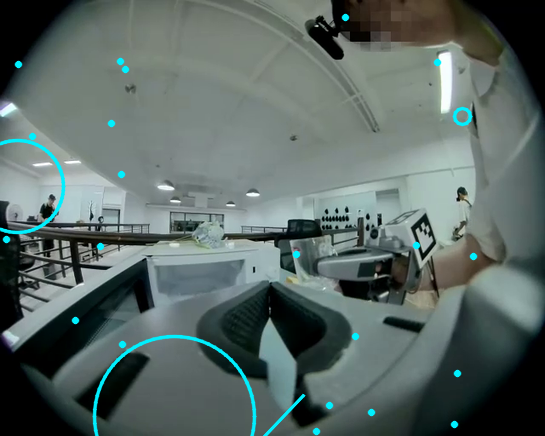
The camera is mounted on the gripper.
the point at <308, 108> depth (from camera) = 226 cm
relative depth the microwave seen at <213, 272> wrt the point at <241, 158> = -373 cm
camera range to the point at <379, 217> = 394 cm
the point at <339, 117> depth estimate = 240 cm
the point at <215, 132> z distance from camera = 293 cm
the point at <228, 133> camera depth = 305 cm
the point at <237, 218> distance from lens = 667 cm
